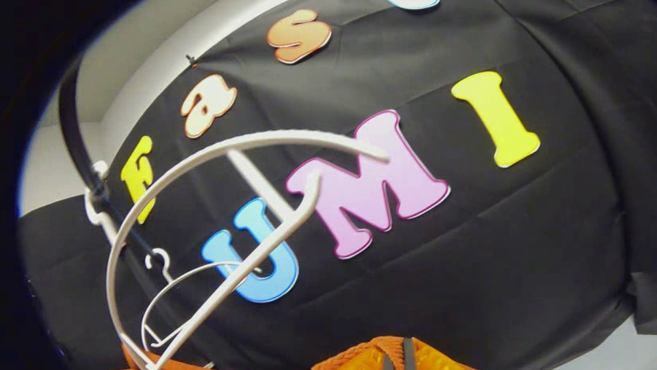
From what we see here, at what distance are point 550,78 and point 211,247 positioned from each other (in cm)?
120.9

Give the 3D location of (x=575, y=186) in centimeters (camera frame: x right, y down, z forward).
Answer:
(67.6, -3.0, 46.6)

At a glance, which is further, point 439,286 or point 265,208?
point 265,208

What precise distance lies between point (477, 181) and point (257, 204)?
578 mm

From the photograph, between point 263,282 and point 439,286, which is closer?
point 439,286

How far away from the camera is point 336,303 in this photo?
615 mm

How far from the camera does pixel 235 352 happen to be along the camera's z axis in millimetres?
712

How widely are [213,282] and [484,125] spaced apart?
97.1 cm

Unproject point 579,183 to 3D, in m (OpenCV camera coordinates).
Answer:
(0.693, -0.043, 0.463)

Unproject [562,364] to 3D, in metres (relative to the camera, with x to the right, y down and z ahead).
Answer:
(0.912, 0.827, 0.440)

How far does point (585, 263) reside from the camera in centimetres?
44.4

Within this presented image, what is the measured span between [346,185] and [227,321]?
66.2 cm

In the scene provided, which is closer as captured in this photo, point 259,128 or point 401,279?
point 401,279

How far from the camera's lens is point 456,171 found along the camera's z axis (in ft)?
1.826

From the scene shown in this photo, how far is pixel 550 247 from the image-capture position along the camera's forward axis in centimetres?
47.9

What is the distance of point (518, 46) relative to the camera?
20.77 inches

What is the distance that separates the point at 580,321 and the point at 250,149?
1316 millimetres

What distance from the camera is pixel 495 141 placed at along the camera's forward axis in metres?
0.535

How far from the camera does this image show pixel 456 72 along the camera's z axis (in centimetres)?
57.6

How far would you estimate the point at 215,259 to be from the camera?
73.0cm

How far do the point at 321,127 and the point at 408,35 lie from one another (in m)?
0.416
